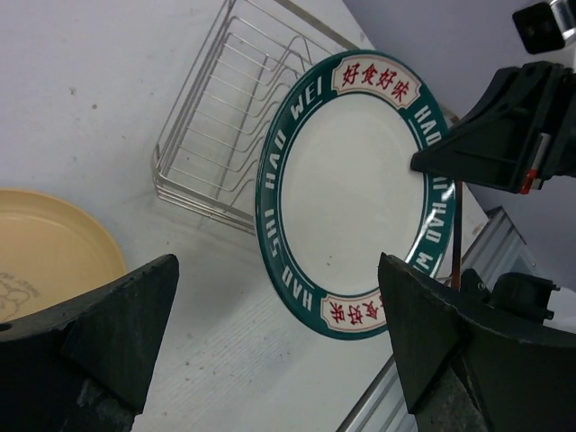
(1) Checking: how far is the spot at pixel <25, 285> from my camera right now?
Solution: Approx. 0.311 m.
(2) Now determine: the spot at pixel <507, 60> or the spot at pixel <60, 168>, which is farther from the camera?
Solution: The spot at pixel <507, 60>.
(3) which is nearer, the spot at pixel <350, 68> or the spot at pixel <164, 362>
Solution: The spot at pixel <350, 68>.
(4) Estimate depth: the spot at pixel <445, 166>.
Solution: Approx. 0.284 m.
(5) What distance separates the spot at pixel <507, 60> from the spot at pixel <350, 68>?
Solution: Approx. 0.540 m.
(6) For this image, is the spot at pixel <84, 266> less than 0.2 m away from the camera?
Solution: No.
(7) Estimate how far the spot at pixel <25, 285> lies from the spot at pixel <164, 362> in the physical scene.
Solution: Approx. 0.149 m.
